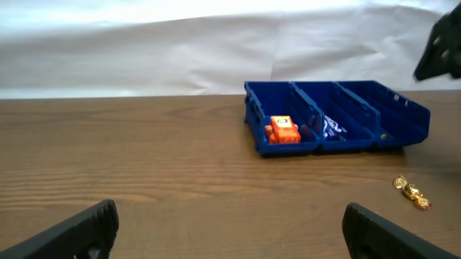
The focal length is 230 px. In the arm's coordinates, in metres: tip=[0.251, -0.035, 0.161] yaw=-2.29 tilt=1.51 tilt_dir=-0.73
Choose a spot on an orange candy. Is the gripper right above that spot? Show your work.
Orange candy: at (283, 129)
Where the gripper would land: below the image
Offset right in the image ≈ 0.086 m
Offset up in the image ≈ 0.278 m
Image right, in the arm's axes = (cos(yaw), sin(yaw)) = (cos(-2.29), sin(-2.29)) = (-0.659, -0.752)
Image up, in the arm's axes = (-sin(yaw), cos(yaw)) = (0.752, -0.659)
Move = offset right × image right + offset up × image up = 0.086 × (-0.659, -0.752) + 0.278 × (0.752, -0.659) = (0.152, -0.248) m
New position = tip + move = (0.251, -0.035) + (0.152, -0.248) = (0.403, -0.283) m
Length of the move = √(0.152² + (-0.248)²) = 0.291 m
Lined up (within 0.02 m)? 0.291 ≥ 0.02, so no
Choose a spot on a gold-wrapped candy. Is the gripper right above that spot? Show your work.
Gold-wrapped candy: at (411, 193)
Where the gripper would land: below the image
Offset right in the image ≈ 0.258 m
Offset up in the image ≈ 0.185 m
Image right, in the arm's axes = (cos(yaw), sin(yaw)) = (cos(-2.29), sin(-2.29)) = (-0.659, -0.752)
Image up, in the arm's axes = (-sin(yaw), cos(yaw)) = (0.752, -0.659)
Move = offset right × image right + offset up × image up = 0.258 × (-0.659, -0.752) + 0.185 × (0.752, -0.659) = (-0.031, -0.316) m
New position = tip + move = (0.251, -0.035) + (-0.031, -0.316) = (0.220, -0.351) m
Length of the move = √((-0.031)² + (-0.316)²) = 0.318 m
Lined up (within 0.02 m)? 0.318 ≥ 0.02, so no
